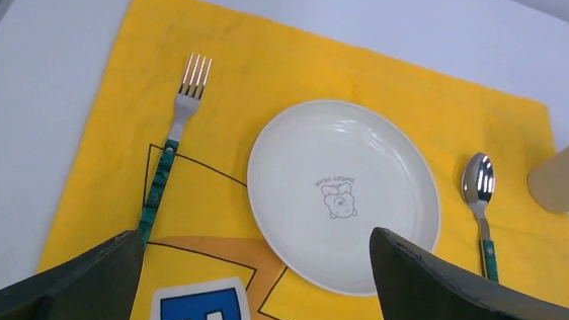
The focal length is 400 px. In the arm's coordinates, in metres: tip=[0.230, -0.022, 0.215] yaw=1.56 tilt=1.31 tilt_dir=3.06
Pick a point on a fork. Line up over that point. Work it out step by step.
Fork: at (191, 87)
Spot straight below the gripper: (195, 309)
Gap right in the image ≈ -0.018 m
Gap up in the image ≈ 0.217 m
Image right, in the arm's axes = (cos(yaw), sin(yaw)) = (cos(1.56), sin(1.56)) = (0.011, 1.000)
Image up, in the arm's axes = (-sin(yaw), cos(yaw)) = (-1.000, 0.011)
Move = gap right × image right + gap up × image up = -0.018 × (0.011, 1.000) + 0.217 × (-1.000, 0.011) = (-0.217, -0.016) m
Goal = tip + move = (0.230, -0.022) + (-0.217, -0.016) = (0.013, -0.038) m
Distance to move = √((-0.217)² + (-0.016)²) = 0.218 m
Lined up already (within 0.02 m)? 0.218 ≥ 0.02, so no
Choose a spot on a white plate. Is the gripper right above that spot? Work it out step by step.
White plate: at (335, 173)
Spot straight below the gripper: (195, 309)
Gap right in the image ≈ 0.133 m
Gap up in the image ≈ 0.137 m
Image right, in the arm's axes = (cos(yaw), sin(yaw)) = (cos(1.56), sin(1.56)) = (0.011, 1.000)
Image up, in the arm's axes = (-sin(yaw), cos(yaw)) = (-1.000, 0.011)
Move = gap right × image right + gap up × image up = 0.133 × (0.011, 1.000) + 0.137 × (-1.000, 0.011) = (-0.136, 0.135) m
Goal = tip + move = (0.230, -0.022) + (-0.136, 0.135) = (0.094, 0.113) m
Distance to move = √((-0.136)² + 0.135²) = 0.192 m
Lined up (within 0.02 m)? 0.192 ≥ 0.02, so no
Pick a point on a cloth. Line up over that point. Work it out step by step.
Cloth: at (228, 319)
Spot straight below the gripper: (195, 309)
Gap right in the image ≈ 0.028 m
Gap up in the image ≈ -0.007 m
Image right, in the arm's axes = (cos(yaw), sin(yaw)) = (cos(1.56), sin(1.56)) = (0.011, 1.000)
Image up, in the arm's axes = (-sin(yaw), cos(yaw)) = (-1.000, 0.011)
Move = gap right × image right + gap up × image up = 0.028 × (0.011, 1.000) + (-0.007) × (-1.000, 0.011) = (0.007, 0.028) m
Goal = tip + move = (0.230, -0.022) + (0.007, 0.028) = (0.237, 0.006) m
Distance to move = √(0.007² + 0.028²) = 0.029 m
Lined up already (within 0.02 m)? 0.029 ≥ 0.02, so no
